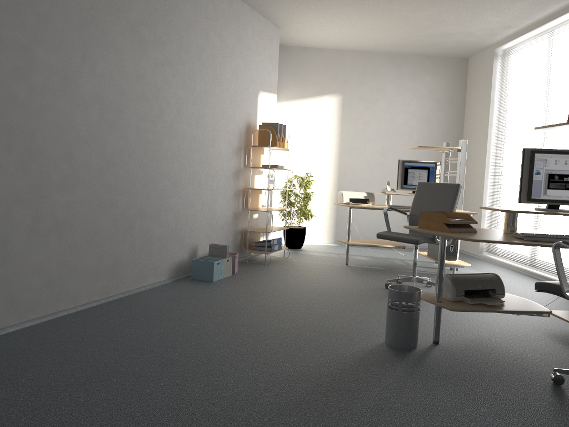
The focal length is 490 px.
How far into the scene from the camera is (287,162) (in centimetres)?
754

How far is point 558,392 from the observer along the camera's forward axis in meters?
2.54

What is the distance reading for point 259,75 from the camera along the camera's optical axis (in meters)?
6.13

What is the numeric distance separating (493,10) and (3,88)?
5.01m

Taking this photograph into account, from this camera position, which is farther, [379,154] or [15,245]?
[379,154]

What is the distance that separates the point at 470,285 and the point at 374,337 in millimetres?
713

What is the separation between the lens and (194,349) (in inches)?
115

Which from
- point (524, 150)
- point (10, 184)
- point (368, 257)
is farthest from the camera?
point (368, 257)

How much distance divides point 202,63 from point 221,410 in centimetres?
366

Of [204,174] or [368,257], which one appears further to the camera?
[368,257]

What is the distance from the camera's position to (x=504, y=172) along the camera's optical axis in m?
6.58

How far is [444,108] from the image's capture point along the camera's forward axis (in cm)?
767

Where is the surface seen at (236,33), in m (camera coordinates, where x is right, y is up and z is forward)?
(-0.53, 2.01, 5.52)

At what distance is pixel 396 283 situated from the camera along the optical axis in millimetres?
5029

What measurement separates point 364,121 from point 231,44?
286cm

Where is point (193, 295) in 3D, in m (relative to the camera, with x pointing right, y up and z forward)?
(-0.77, -0.69, 4.18)

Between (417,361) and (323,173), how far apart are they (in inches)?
195

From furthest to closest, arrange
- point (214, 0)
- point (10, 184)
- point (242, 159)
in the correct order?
point (242, 159) → point (214, 0) → point (10, 184)

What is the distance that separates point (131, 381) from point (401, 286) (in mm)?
1758

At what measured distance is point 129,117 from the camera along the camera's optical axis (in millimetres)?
3973

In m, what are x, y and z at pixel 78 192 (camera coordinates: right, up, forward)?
(-1.48, 0.15, 3.54)

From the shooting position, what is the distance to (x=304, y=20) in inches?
242

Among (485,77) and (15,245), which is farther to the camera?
(485,77)
